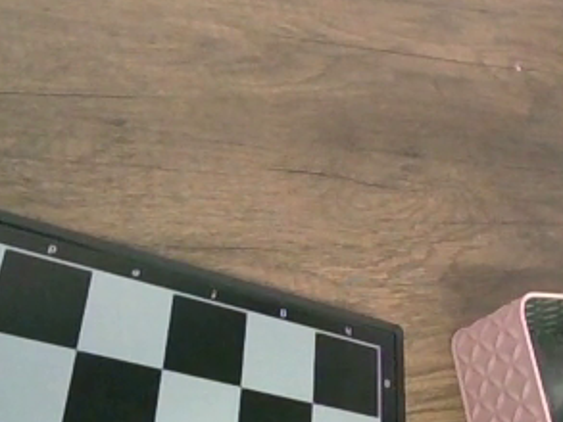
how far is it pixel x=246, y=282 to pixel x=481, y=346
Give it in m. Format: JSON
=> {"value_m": 0.119}
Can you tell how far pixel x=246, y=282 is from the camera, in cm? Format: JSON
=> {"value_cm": 31.2}
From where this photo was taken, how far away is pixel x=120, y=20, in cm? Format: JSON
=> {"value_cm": 37.5}
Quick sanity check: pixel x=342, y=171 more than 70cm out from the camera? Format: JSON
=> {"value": false}
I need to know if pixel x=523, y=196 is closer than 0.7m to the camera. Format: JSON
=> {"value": true}
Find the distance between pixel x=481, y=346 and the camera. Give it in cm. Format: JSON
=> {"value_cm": 34.8}
